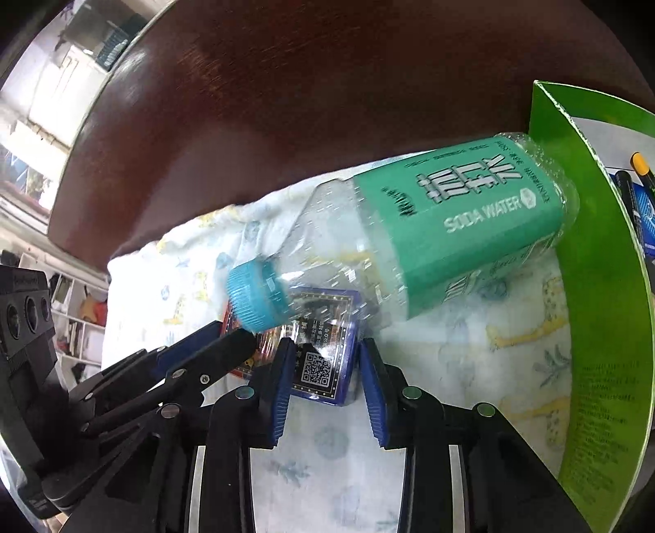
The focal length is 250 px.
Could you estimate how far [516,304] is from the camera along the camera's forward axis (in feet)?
0.329

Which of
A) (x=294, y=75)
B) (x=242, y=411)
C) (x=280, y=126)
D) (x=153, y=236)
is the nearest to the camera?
(x=242, y=411)

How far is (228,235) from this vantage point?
201 millimetres

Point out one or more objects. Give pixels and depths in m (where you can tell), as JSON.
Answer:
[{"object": "card box", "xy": [323, 365], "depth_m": 0.113}, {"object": "clear soda-water bottle", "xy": [450, 230]}, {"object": "green open carton", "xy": [593, 287]}]

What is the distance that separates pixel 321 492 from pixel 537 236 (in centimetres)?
16.3

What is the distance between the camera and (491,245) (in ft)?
0.222

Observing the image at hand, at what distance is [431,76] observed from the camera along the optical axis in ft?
0.269

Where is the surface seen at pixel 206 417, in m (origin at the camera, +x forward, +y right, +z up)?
(0.066, -0.038, -0.044)

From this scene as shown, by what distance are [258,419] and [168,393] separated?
0.159ft

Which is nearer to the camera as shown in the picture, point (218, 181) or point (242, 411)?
point (242, 411)

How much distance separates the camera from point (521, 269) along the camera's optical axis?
10.4 centimetres

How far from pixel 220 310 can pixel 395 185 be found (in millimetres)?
156

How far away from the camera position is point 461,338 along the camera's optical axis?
0.356 feet

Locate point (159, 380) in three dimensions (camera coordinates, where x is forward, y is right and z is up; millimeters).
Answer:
(115, -97, -58)

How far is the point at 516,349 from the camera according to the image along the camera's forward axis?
9.4cm

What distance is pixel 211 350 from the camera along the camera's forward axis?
0.110 metres

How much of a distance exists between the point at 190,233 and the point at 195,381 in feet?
0.490

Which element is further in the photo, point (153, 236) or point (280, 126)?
point (153, 236)
